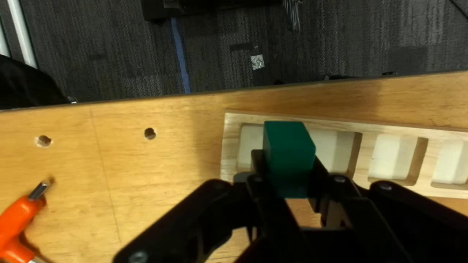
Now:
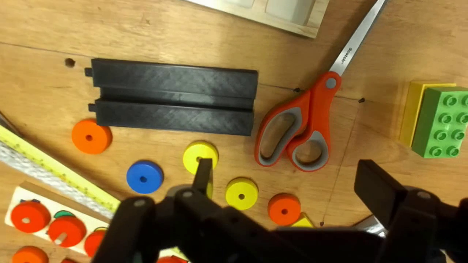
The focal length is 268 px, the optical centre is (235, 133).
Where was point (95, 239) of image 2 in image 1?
out of view
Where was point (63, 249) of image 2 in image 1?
out of view
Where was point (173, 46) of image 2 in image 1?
hidden
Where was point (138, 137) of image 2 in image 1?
out of view
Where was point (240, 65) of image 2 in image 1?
hidden
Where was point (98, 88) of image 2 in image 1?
out of view
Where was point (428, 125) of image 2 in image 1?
out of view
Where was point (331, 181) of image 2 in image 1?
out of view
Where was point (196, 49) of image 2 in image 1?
hidden
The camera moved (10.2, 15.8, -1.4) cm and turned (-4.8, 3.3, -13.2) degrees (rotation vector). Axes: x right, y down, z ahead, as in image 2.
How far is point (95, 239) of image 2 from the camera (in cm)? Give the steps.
Same point in image 1: out of view, so can't triangulate
Depth by eye ≈ 29.9 cm
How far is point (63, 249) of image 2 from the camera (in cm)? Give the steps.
Same point in image 1: out of view, so can't triangulate
Depth by eye ≈ 32.8 cm
